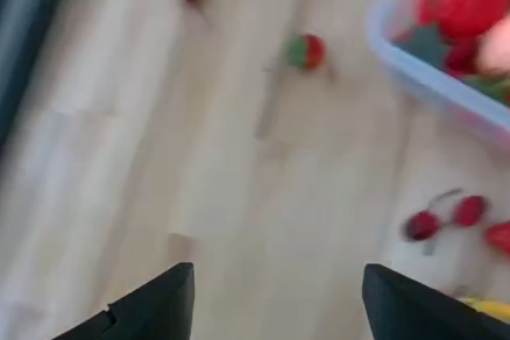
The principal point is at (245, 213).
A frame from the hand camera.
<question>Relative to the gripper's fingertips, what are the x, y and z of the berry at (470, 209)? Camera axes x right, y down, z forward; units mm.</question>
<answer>(150, -22, 155)</answer>
